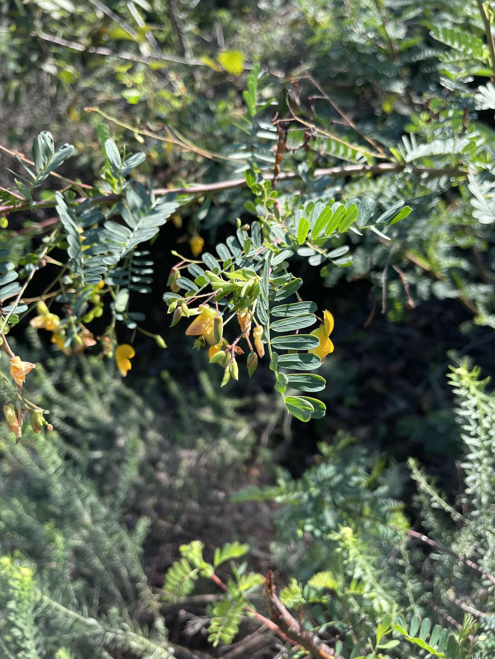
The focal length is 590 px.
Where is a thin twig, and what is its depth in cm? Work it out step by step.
Location: (241, 182)
Edges: (0, 212), (465, 172)
Size in the image = √((465 − 0)² + (212 − 172)²) = 467 px
Real size ≈ 22.1 cm
Distance from the camera = focal length × real size ÷ size in the image = 590 × 22.1 ÷ 467 = 27.9 cm
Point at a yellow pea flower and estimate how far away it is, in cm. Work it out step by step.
Location: (323, 337)
Edges: (321, 360), (328, 311)
Size in the image = √((328 − 321)² + (360 − 311)²) = 49 px
Real size ≈ 1.9 cm
Distance from the camera = focal length × real size ÷ size in the image = 590 × 1.9 ÷ 49 = 22.9 cm
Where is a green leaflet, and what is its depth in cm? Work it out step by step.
Location: (295, 342)
Edges: (270, 342), (319, 341)
Size in the image = √((319 − 270)² + (342 − 341)²) = 49 px
Real size ≈ 1.7 cm
Distance from the camera = focal length × real size ÷ size in the image = 590 × 1.7 ÷ 49 = 20.5 cm
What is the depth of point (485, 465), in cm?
26.2
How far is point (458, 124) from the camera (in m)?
0.270
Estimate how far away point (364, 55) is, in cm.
38.9
